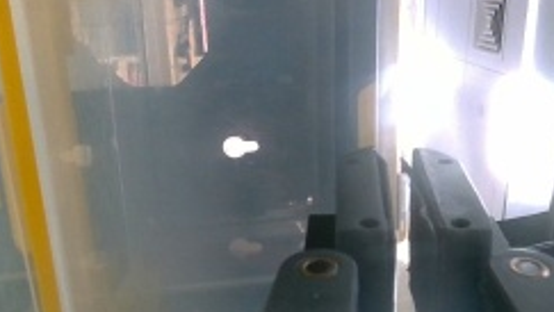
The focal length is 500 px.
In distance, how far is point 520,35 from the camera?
7.297 ft

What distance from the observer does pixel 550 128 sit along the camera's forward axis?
1.62 m

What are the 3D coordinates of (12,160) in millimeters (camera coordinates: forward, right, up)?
(123, -59, -1)

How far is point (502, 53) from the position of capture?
7.755 ft

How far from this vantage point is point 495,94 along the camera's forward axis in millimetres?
2413

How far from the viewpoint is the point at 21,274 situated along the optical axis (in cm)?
13.1

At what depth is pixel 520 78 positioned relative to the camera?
2.23m

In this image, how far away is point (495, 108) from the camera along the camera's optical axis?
2412 millimetres

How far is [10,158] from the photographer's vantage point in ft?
0.40

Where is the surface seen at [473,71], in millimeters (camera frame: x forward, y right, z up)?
(2597, 1079, 466)

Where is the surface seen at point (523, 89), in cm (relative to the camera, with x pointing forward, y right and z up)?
(222.1, 117.7, 31.8)

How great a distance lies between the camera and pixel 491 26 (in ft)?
7.97

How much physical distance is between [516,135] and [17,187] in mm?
2482

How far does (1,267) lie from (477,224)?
0.11m
